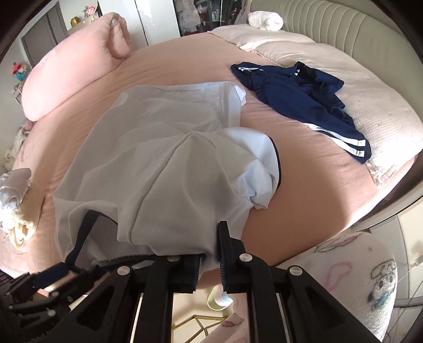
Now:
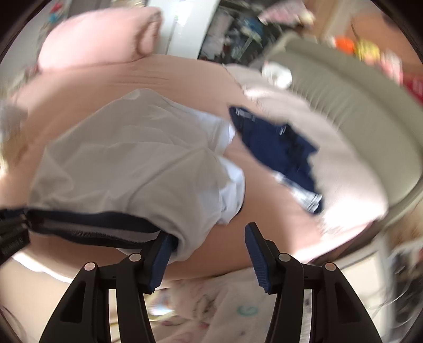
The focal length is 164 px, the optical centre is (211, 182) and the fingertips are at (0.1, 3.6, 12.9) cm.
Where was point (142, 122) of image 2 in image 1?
[141, 122]
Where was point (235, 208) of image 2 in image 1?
[270, 185]
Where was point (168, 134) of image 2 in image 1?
[170, 123]
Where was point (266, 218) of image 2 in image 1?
[312, 181]
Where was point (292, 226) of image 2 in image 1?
[345, 181]
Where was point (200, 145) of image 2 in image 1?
[208, 121]
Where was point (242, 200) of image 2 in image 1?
[278, 171]
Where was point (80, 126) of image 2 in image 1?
[77, 157]
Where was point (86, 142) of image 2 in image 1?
[88, 169]
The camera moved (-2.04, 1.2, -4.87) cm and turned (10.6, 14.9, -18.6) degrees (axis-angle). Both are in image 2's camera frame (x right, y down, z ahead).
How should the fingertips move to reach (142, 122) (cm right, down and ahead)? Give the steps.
In image 1: (141, 122)
Lens distortion: too large to triangulate
Estimated depth ~ 29.4 cm
Right of the camera ~ -13.9 cm
Down from the camera ~ -12.0 cm
Offset = (right, down, depth) - fingertips = (-13.9, -12.0, 29.4) - (0.1, 3.6, 12.9) = (-14.0, -15.6, 16.5) cm
Between the fingers? no
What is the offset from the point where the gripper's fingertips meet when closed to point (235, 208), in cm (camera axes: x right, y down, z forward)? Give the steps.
In image 1: (270, 185)
Lens distortion: small
With the camera's turn undone = (270, 185) rotated by (-10.6, -14.9, 18.6) degrees = (218, 226)
Shift in y = 226 - 208 = 18 px
Pixels from centre = 226 - 182 = 44 px
Depth = (focal length * move down - pixels from centre * move ahead) / shift = (164 * 1.2 - 44 * (-4.87)) / 18 = (196.8 - (-214.28)) / 18 = 411.08 / 18 = 22.8 cm
Right of the camera = (x - centre x) * depth / focal length = (235 - 211) * 22.8 / 164 = 3.3 cm
Down from the camera = (y - centre y) * depth / focal length = (208 - 182) * 22.8 / 164 = 3.6 cm
Offset = (right, down, depth) - fingertips = (3.3, 3.6, 22.8) - (0.1, 3.6, 12.9) = (3.2, 0.0, 9.9) cm
Between the fingers? no
